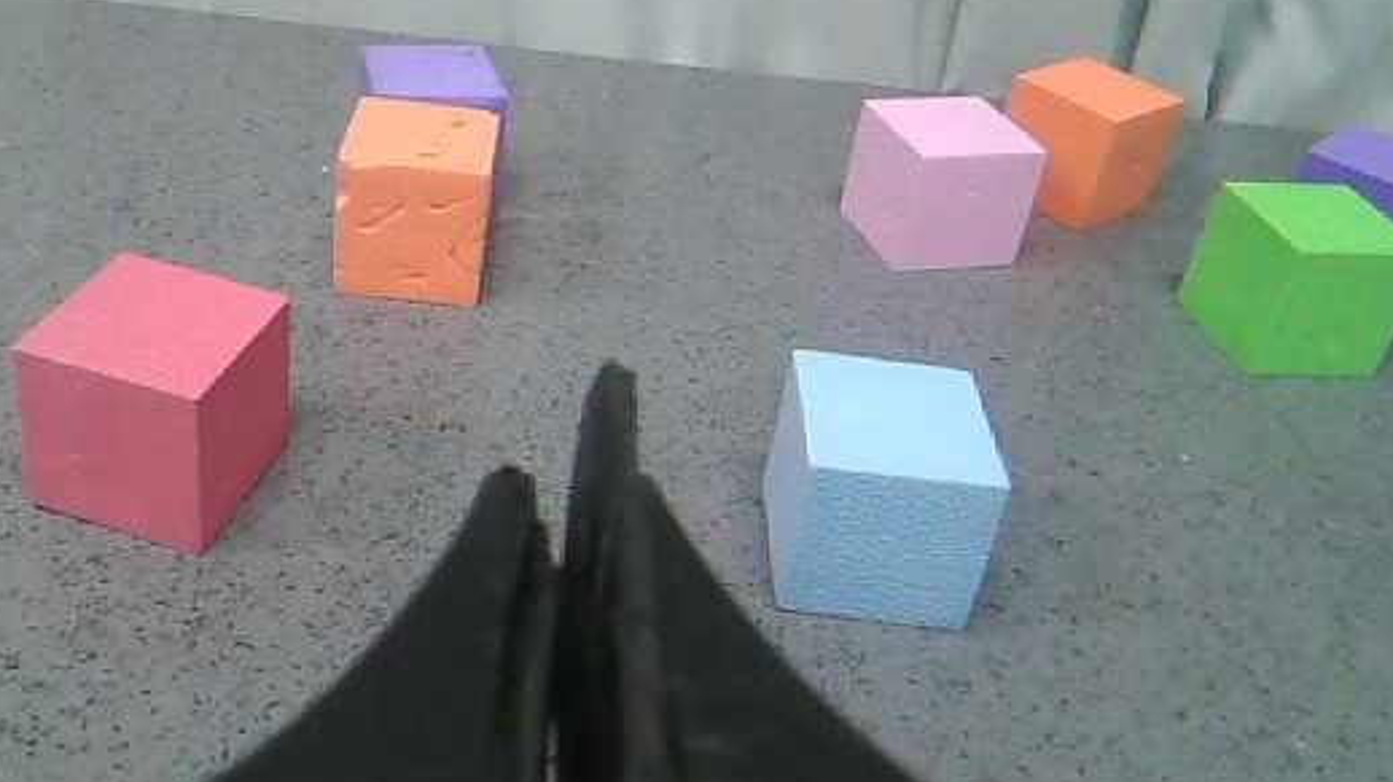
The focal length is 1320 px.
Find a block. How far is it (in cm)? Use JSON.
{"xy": [154, 380], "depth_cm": 38.3}
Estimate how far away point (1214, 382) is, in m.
0.55
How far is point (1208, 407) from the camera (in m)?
0.54
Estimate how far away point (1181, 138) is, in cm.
77.5
